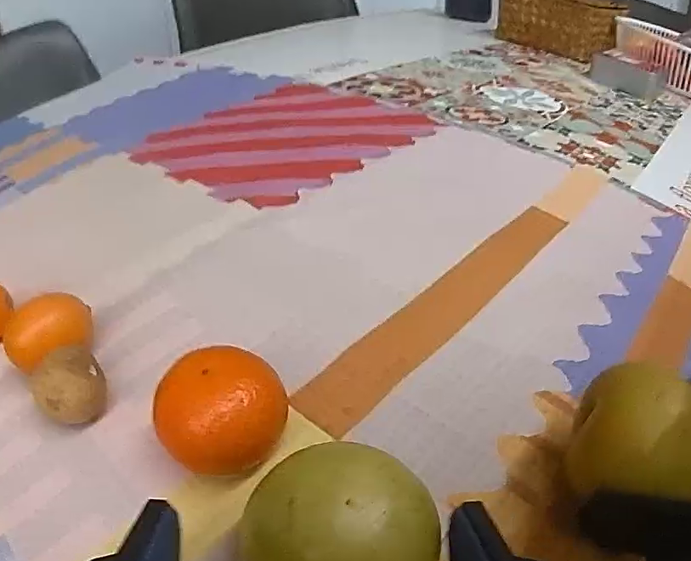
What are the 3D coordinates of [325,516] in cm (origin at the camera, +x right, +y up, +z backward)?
(-0.4, -4.7, -9.8)

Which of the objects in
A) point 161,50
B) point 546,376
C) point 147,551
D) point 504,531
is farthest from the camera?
point 161,50

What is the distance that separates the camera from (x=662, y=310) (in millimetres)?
221

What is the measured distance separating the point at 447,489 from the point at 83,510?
11.6 centimetres

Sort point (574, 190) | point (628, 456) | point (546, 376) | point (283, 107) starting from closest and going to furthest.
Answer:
point (628, 456) < point (546, 376) < point (574, 190) < point (283, 107)

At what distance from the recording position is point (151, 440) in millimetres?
161

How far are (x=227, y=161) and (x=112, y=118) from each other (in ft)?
0.62

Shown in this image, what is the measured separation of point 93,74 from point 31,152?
27.9 cm

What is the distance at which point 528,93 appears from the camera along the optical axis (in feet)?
1.61

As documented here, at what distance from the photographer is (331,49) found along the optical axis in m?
0.62

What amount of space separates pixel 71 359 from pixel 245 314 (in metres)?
0.07

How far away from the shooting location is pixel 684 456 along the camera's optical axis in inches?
4.19

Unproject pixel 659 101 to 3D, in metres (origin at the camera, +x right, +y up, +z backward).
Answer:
(0.398, 0.246, -0.556)

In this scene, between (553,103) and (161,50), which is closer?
(553,103)

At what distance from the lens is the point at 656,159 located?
0.38 meters

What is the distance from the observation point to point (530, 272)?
0.24 m

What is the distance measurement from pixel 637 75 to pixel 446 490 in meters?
0.61

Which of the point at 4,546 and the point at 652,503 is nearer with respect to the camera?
the point at 652,503

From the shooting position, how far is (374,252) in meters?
0.25

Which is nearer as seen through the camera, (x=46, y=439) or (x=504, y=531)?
(x=504, y=531)

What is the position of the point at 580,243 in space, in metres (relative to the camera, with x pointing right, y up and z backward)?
(0.126, 0.024, -0.263)

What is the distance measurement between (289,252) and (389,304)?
5.9 centimetres

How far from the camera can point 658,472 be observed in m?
0.11
